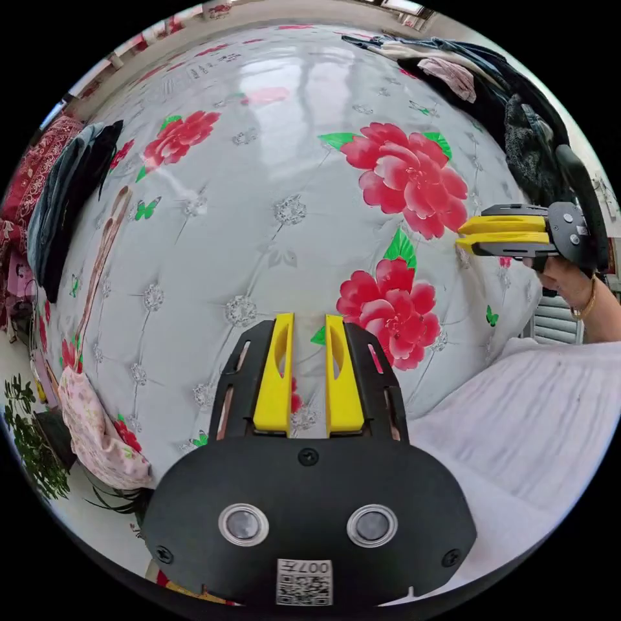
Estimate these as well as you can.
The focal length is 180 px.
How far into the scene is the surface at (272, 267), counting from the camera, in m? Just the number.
0.248
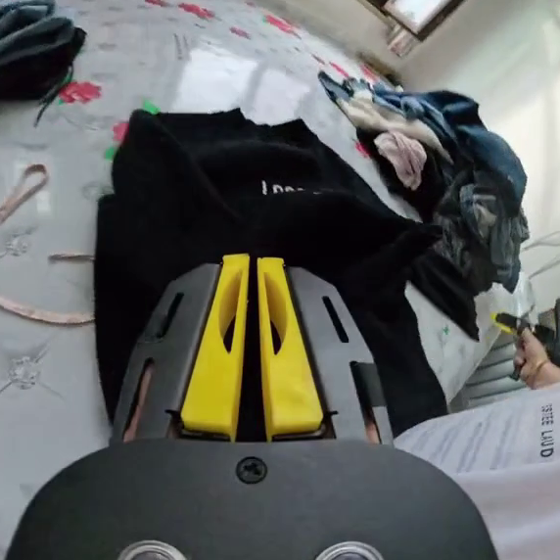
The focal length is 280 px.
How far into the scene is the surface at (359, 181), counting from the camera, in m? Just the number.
0.877
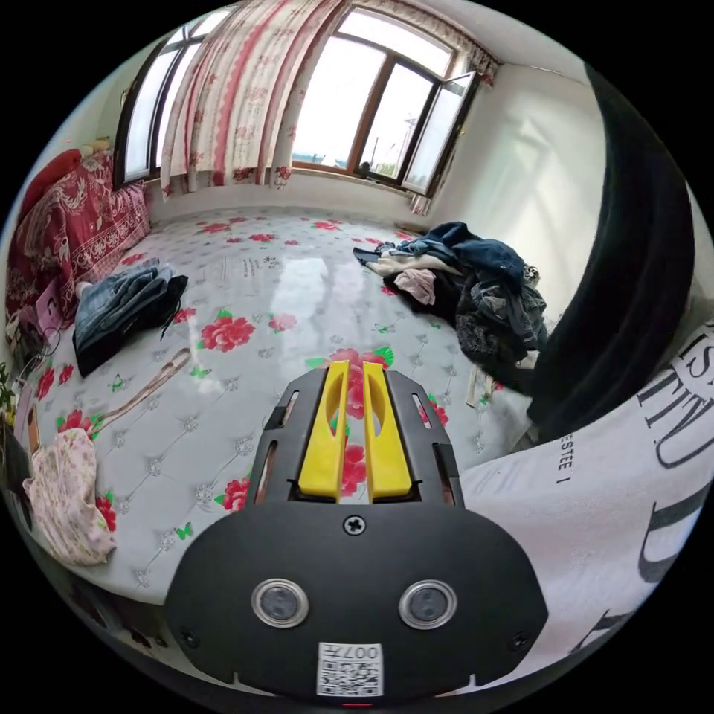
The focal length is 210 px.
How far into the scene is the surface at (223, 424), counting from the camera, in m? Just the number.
0.477
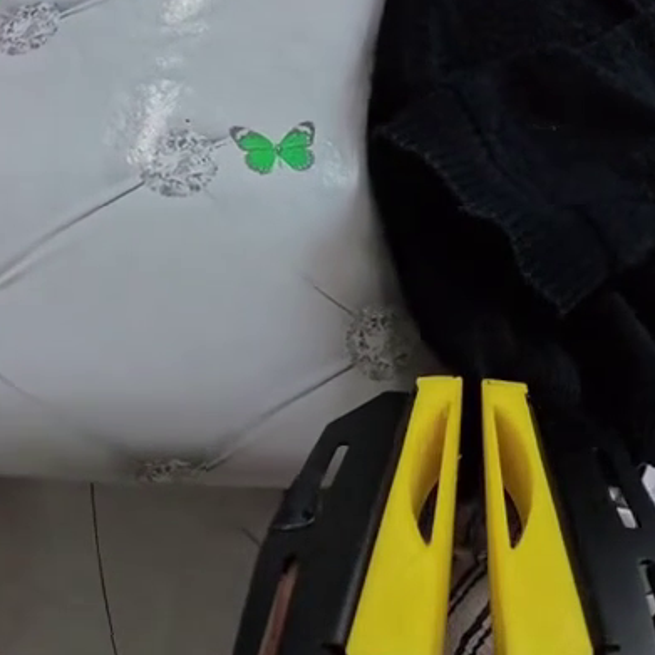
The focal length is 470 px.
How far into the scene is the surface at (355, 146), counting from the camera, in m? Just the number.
0.307
